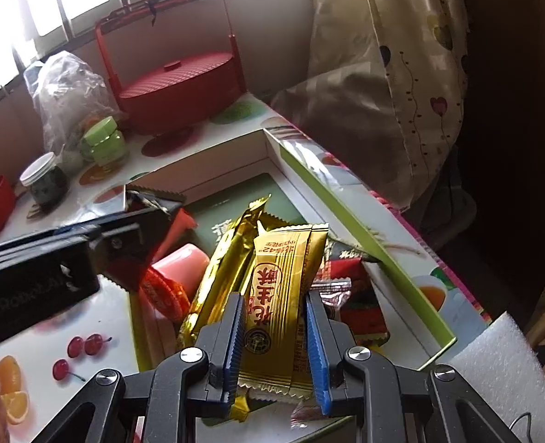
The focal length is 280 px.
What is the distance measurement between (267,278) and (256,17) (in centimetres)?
64.9

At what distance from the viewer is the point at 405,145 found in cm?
48.4

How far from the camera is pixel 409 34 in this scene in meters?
0.415

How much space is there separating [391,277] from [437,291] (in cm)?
4.6

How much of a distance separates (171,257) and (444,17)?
595 mm

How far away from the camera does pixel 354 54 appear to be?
1.858 ft

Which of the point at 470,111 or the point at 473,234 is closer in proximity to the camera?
the point at 470,111

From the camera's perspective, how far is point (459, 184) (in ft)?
1.867

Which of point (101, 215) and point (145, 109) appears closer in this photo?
point (101, 215)

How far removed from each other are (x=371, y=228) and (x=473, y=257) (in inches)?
30.77

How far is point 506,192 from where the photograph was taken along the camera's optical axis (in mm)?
598

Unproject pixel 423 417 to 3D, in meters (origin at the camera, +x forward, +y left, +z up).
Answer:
(0.059, -0.044, -0.056)

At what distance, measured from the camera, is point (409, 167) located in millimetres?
495

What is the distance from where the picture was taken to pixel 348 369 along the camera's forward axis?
73mm

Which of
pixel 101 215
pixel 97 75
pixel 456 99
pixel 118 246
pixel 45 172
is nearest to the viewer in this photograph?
pixel 118 246

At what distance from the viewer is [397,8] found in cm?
39.4

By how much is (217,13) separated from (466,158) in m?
0.732

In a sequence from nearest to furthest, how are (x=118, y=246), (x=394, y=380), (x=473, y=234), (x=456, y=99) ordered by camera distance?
(x=394, y=380), (x=118, y=246), (x=456, y=99), (x=473, y=234)

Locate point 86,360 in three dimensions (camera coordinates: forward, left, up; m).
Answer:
(0.160, 0.140, -0.104)

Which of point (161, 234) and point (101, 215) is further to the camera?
point (101, 215)

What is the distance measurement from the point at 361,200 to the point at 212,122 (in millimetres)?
270

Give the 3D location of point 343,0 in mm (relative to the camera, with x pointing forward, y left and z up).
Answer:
(490, -164, 508)

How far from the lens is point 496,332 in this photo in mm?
115
